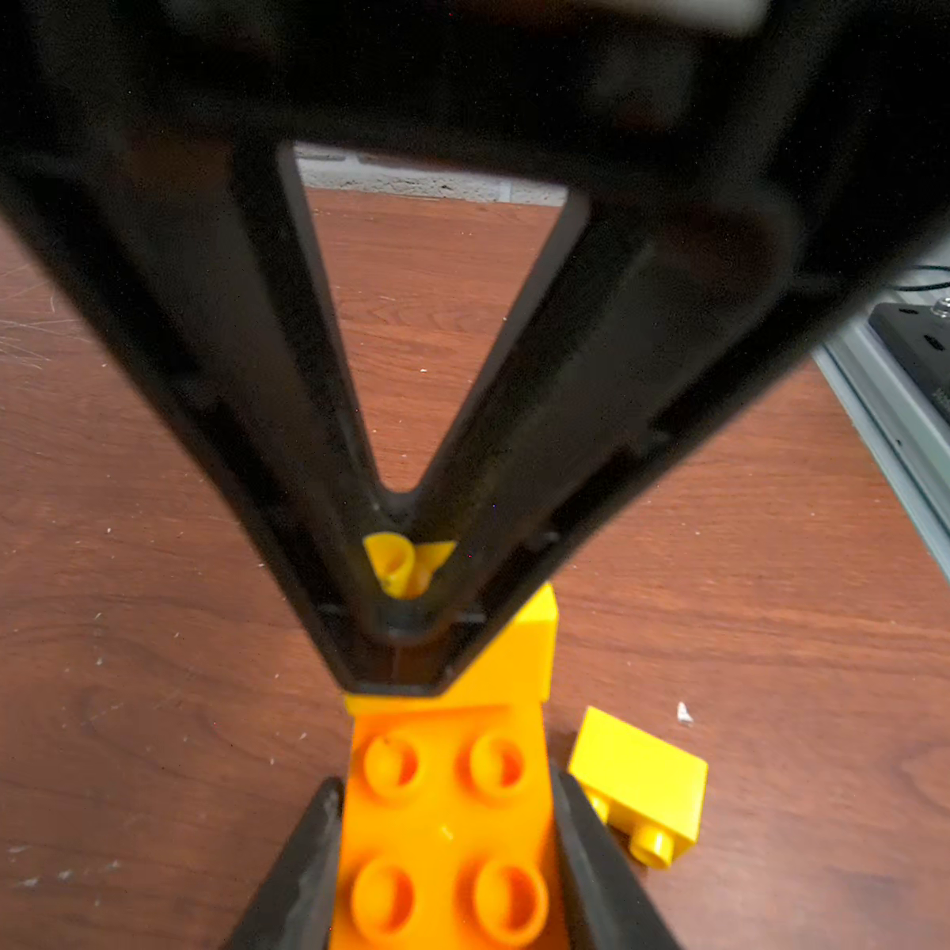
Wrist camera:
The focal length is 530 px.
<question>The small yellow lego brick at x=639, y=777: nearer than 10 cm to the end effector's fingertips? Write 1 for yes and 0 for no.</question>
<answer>1</answer>
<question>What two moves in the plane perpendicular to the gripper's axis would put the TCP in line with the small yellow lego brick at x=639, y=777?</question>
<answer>right 4.6 cm; down 3.0 cm</answer>
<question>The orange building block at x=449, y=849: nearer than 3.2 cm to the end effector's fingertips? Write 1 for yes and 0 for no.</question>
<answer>1</answer>
